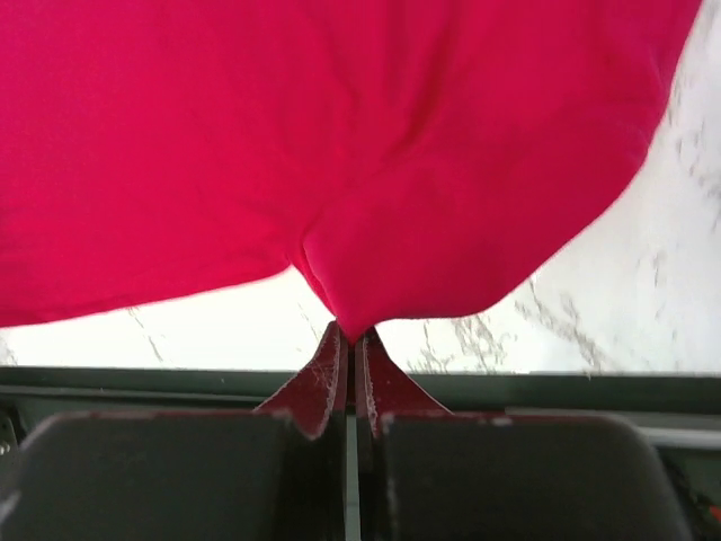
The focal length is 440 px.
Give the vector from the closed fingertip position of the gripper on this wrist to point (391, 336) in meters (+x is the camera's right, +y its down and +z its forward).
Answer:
(0.025, 0.024, 0.156)

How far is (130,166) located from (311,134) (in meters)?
0.140

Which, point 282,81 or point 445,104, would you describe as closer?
point 445,104

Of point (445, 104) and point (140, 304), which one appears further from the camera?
point (140, 304)

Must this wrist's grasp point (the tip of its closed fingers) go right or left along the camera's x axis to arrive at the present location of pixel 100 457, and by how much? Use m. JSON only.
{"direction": "left", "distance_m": 0.017}

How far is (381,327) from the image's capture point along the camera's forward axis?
1.001ft

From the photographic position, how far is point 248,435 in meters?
0.033

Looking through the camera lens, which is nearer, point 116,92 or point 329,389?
point 329,389

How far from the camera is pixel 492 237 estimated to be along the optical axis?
9.20 inches

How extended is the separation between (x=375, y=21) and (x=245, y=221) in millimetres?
149

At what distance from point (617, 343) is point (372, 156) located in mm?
190

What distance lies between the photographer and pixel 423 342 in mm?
300

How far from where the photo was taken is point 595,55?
22.6 cm

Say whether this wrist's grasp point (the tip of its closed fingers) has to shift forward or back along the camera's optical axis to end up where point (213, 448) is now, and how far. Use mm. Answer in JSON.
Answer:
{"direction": "back", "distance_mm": 117}

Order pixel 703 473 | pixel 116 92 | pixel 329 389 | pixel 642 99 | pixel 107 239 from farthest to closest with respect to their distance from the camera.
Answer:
1. pixel 107 239
2. pixel 116 92
3. pixel 703 473
4. pixel 642 99
5. pixel 329 389

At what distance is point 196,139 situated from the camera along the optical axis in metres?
0.300

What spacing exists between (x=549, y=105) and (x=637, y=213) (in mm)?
82

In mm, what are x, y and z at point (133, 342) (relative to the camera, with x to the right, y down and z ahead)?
(-186, 58, 362)

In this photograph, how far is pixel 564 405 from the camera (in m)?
0.287

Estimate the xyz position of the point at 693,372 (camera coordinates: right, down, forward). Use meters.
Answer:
(0.202, 0.061, 0.263)

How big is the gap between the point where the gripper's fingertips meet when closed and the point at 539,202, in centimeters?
14.4

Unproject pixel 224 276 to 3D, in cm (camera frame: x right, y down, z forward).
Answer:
(-9.7, 0.4, 32.1)

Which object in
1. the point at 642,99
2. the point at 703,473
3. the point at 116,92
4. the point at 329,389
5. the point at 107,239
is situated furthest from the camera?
the point at 107,239

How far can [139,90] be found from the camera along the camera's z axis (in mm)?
302

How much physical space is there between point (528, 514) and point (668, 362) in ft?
0.976

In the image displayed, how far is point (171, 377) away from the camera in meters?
0.361
